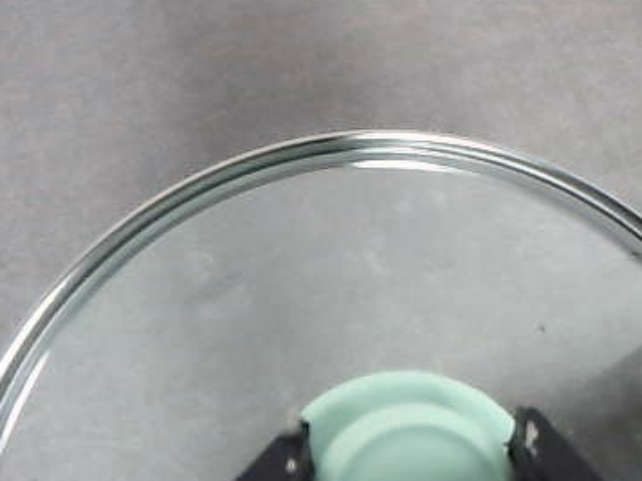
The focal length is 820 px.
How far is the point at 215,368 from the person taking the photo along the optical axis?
1.212 feet

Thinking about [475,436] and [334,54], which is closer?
[475,436]

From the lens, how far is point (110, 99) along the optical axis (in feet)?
1.40

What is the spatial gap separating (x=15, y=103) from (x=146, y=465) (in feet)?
0.64

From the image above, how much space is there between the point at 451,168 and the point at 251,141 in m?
0.26

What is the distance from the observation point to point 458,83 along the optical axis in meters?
0.42

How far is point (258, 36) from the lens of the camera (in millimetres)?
435

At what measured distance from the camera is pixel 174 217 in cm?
16.0

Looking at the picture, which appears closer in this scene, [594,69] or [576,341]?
[576,341]

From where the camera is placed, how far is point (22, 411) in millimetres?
151

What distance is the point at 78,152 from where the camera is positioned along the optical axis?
1.369ft

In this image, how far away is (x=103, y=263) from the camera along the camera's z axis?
0.513ft

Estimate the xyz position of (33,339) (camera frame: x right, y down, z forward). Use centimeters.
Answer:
(-5.0, 1.8, 15.2)

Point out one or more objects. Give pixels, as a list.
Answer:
- lid (366, 267)

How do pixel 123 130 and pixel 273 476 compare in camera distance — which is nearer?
pixel 273 476

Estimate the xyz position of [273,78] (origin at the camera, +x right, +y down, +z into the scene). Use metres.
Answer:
(-0.024, -0.083, 0.426)

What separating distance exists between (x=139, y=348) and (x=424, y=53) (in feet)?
0.67

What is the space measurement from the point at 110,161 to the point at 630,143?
0.26 metres
